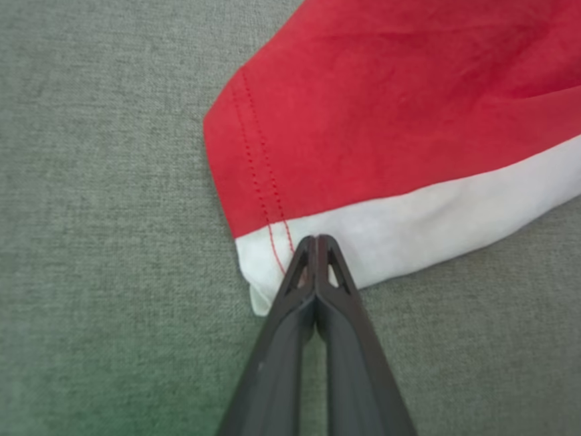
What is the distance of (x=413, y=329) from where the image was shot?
0.105 metres

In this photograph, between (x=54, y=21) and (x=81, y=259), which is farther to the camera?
(x=54, y=21)

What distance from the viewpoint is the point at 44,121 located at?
109 millimetres

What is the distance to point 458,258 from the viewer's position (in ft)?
0.392

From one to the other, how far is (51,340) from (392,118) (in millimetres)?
133

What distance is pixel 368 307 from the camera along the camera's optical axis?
105mm

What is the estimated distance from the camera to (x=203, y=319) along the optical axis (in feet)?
0.299

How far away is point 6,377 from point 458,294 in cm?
13.4

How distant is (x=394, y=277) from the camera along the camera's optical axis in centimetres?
11.2

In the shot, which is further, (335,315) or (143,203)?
(143,203)

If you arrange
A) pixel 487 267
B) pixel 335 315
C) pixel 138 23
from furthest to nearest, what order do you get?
pixel 138 23 > pixel 487 267 > pixel 335 315

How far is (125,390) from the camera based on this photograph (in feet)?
0.264

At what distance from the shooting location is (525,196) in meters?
0.132

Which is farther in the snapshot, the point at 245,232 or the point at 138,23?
the point at 138,23

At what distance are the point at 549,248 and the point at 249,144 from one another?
132 mm

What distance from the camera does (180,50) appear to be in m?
0.139

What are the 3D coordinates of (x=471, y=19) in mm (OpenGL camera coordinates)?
(82, 90, -144)

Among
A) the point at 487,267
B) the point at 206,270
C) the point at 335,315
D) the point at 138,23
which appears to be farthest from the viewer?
the point at 138,23

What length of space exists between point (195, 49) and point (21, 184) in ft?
0.275

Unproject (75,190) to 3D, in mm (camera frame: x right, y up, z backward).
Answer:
(-64, 8, -100)

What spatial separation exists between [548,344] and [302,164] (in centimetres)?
11.5

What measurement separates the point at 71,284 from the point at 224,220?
0.045 metres

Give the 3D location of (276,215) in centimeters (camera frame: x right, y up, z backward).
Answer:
(-0.4, 0.1, -10.8)
